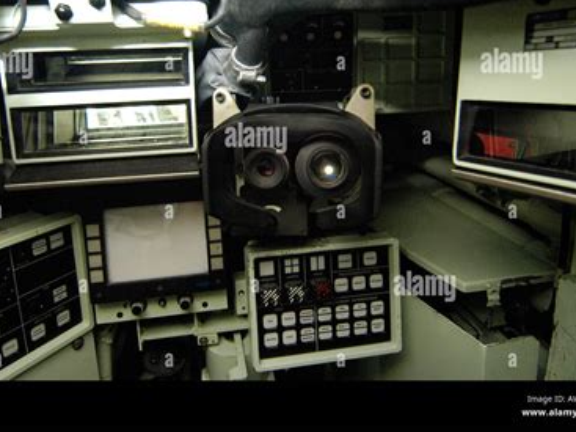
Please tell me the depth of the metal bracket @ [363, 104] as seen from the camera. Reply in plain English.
In camera coordinates, the metal bracket @ [363, 104] has a depth of 0.484 meters.
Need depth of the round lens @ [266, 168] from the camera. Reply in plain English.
Looking through the camera, the round lens @ [266, 168] is about 0.474 meters away.
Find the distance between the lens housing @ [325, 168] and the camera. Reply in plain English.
In this image, the depth of the lens housing @ [325, 168] is roughly 0.462 meters.
